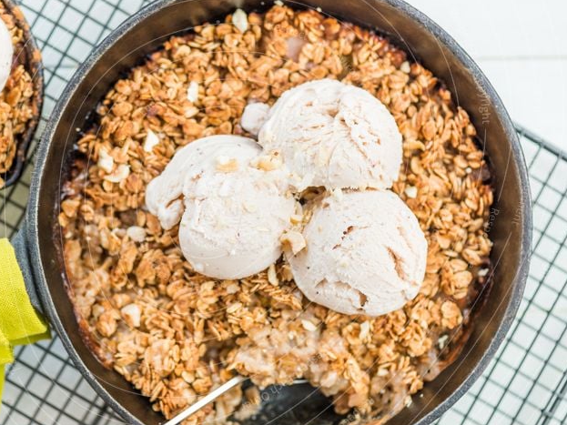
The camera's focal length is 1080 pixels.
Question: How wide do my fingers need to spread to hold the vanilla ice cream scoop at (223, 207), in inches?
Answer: About 2.0 inches across.

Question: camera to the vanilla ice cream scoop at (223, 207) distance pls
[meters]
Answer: Around 0.442 meters.

